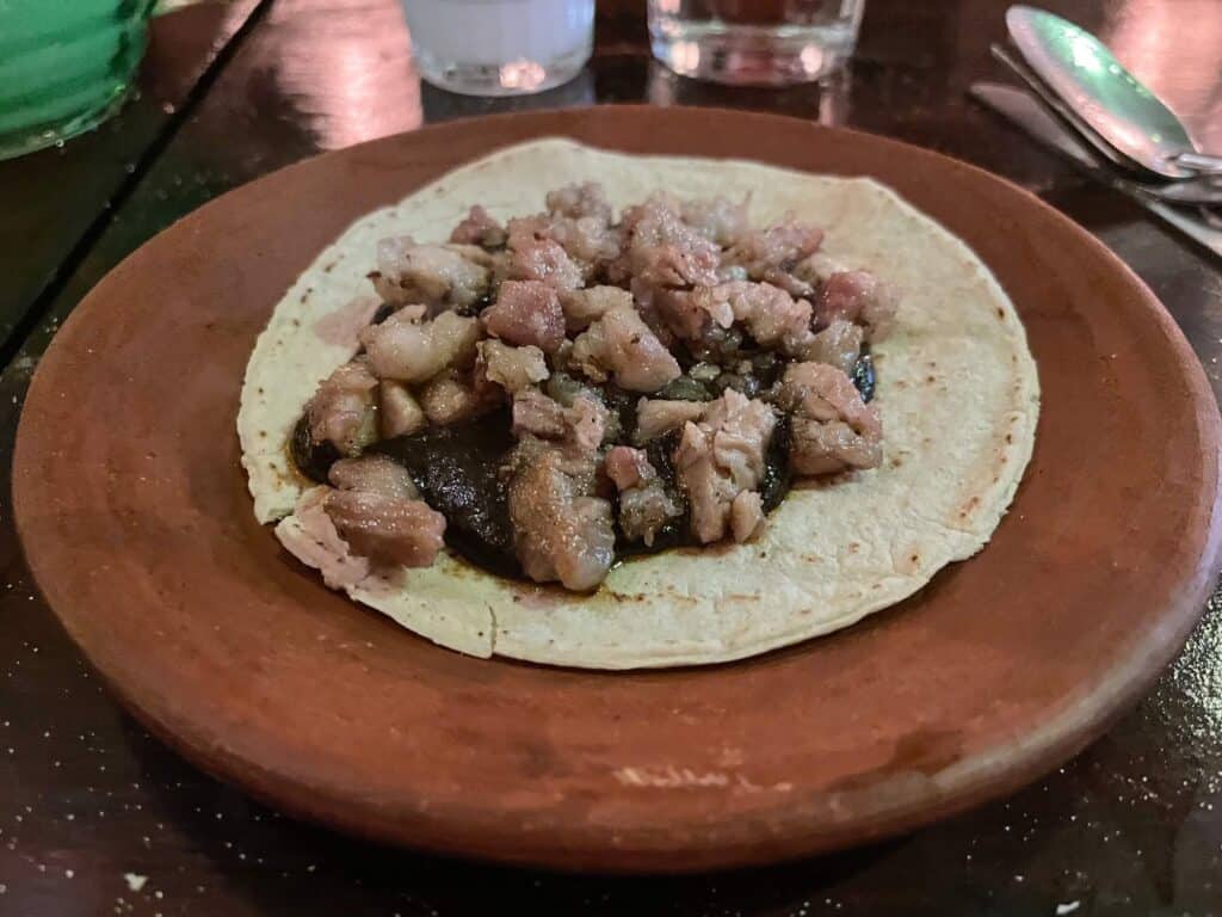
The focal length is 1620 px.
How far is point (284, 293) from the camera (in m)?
0.341
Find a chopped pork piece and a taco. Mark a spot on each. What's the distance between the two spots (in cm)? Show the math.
Chopped pork piece: pixel (559, 516), depth ≈ 28.3 cm
Taco: pixel (635, 408), depth ≈ 30.9 cm
Offset across the image ≈ 2.4 cm
Depth offset = 30.9 − 28.3 = 2.6 cm
Straight-line distance = √(offset across the image² + depth offset²) = √(2.4² + 2.6²) = 3.5 cm
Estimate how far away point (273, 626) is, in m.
0.267
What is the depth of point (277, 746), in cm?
24.2
